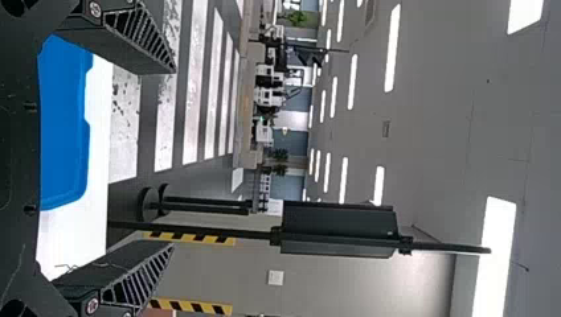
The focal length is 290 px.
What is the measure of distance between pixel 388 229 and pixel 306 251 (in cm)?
52.5

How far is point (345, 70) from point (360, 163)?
3005 mm

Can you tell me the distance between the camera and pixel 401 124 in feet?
12.645

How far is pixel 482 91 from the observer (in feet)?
7.492

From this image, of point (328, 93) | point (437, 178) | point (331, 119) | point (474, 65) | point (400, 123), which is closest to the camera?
point (474, 65)

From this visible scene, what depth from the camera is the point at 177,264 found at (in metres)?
2.454

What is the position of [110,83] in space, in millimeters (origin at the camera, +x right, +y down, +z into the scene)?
(-362, -157, 604)

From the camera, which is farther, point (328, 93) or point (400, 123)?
point (328, 93)

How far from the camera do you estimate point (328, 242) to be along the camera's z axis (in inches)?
66.43

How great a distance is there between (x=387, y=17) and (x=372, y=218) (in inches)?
165.73

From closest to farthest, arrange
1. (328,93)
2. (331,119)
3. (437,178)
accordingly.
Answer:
(437,178), (331,119), (328,93)

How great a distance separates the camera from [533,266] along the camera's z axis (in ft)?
5.564

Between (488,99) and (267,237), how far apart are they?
1987mm

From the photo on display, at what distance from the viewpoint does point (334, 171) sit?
771.6 cm

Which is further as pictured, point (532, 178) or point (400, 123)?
point (400, 123)

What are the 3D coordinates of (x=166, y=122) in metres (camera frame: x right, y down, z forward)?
(-1.096, -0.338, 2.730)

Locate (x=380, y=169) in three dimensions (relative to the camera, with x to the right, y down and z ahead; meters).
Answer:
(1.544, 0.192, 4.439)

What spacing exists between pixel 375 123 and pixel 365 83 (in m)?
1.154

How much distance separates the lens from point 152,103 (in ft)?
7.974

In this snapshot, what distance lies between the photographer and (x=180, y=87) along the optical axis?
3041 millimetres

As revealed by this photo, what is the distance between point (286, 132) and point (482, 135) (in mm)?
10407

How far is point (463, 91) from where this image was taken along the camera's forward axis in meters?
2.533

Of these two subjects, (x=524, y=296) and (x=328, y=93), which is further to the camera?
(x=328, y=93)
